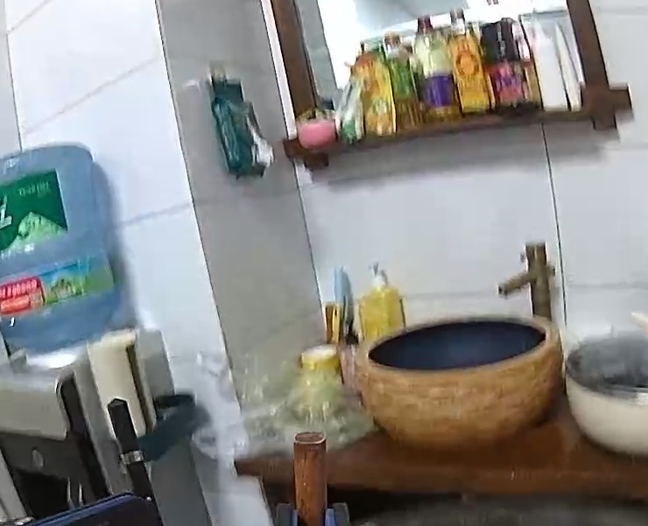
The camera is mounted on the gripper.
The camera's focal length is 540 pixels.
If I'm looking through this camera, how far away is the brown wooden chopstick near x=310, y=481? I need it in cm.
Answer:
12.1 cm
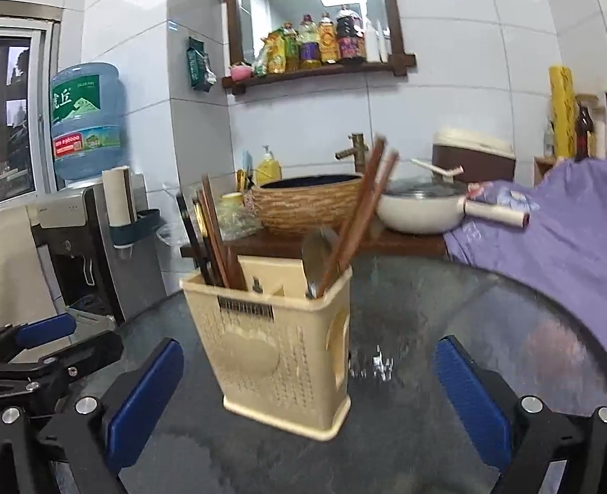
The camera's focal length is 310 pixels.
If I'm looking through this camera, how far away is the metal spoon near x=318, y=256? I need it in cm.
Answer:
24.7 cm
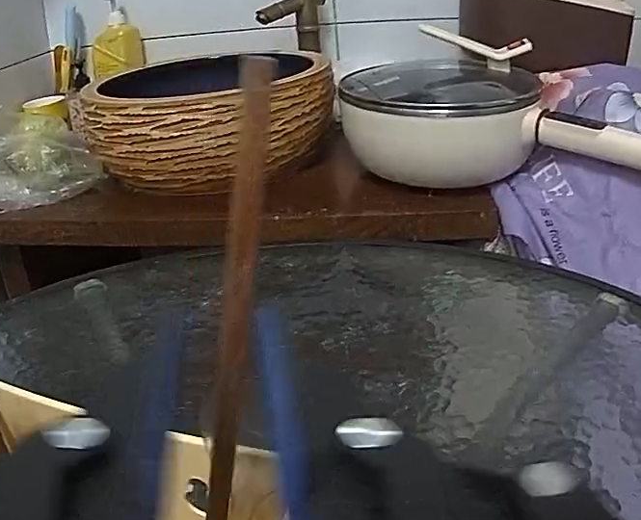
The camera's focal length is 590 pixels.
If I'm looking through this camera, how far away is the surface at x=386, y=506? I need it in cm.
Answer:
7.5 cm
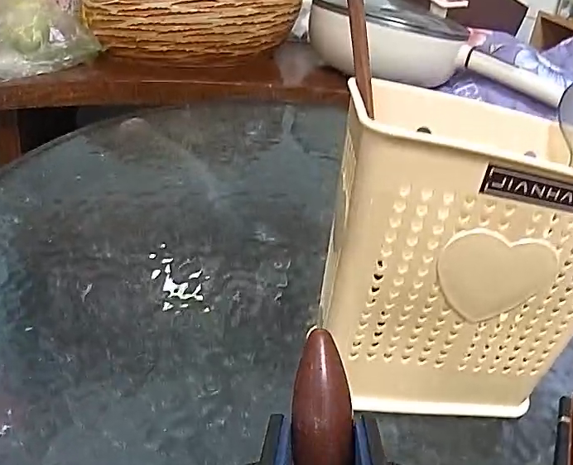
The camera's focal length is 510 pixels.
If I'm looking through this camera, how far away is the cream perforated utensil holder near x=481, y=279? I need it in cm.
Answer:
20.7 cm
